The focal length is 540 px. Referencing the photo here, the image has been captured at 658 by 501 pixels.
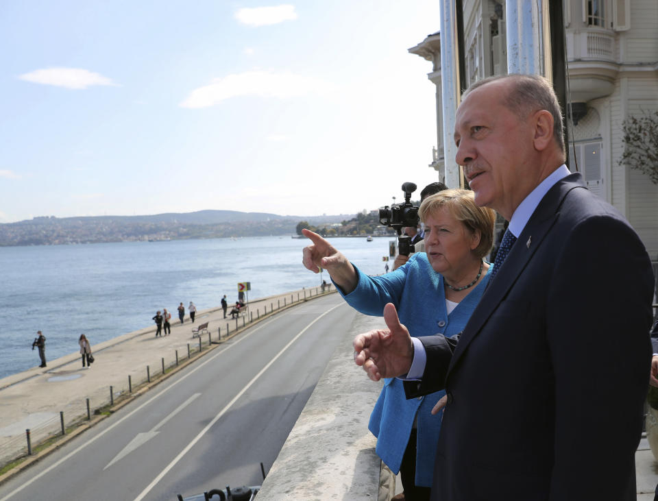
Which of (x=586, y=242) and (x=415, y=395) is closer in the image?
(x=586, y=242)

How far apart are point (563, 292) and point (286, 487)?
6.10 feet

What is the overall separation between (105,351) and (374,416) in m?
44.2

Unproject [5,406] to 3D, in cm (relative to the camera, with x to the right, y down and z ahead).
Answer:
(-1615, 781, 2697)

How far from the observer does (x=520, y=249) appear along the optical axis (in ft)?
4.91

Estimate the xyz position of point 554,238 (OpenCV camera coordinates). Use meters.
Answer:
(0.56, -0.03, 1.33)

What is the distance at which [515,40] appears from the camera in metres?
3.28

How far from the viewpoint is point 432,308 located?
269cm

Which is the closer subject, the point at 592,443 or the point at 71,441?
the point at 592,443

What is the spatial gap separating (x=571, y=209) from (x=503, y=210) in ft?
1.23

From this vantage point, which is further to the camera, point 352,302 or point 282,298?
point 282,298

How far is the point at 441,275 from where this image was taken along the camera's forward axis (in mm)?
2803

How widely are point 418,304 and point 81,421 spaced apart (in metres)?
23.6

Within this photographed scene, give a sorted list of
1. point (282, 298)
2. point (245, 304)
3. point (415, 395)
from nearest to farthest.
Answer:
point (415, 395)
point (245, 304)
point (282, 298)

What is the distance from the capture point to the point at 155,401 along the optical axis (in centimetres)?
2495

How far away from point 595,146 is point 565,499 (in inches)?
704

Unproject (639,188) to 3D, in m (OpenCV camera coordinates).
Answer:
(9.27, -1.86, 16.09)

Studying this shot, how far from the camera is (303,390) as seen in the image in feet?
84.2

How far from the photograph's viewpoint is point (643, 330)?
46.6 inches

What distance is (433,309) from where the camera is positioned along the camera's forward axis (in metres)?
2.68

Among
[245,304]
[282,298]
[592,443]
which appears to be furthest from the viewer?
[282,298]

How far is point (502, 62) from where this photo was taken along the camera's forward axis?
17.5m

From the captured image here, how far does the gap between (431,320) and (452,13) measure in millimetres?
4270
